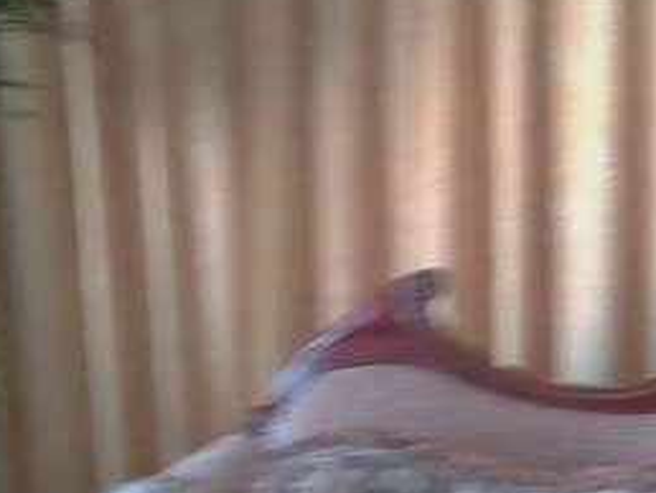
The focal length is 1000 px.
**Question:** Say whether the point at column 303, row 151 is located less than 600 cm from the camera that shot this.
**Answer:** Yes.

